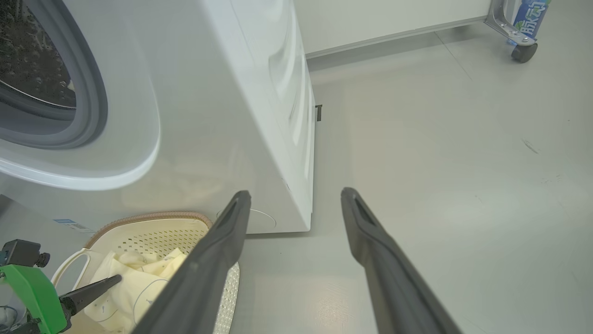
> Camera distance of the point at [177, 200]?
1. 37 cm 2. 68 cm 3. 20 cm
1
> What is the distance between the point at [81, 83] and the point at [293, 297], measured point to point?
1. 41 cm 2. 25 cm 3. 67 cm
1
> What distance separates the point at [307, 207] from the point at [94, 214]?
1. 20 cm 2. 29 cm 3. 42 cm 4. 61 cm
3
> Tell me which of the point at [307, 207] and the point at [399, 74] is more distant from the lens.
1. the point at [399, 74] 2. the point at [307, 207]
1
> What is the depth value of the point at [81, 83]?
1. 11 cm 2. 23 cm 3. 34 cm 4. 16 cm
2
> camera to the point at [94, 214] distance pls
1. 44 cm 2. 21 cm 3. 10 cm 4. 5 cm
1
